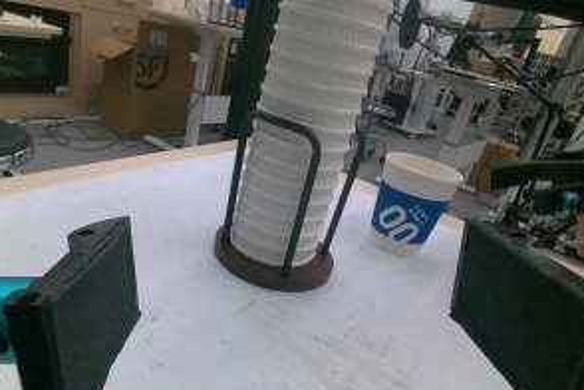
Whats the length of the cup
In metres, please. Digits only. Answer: 0.11
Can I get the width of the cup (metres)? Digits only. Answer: 0.06
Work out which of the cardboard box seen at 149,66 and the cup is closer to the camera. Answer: cup
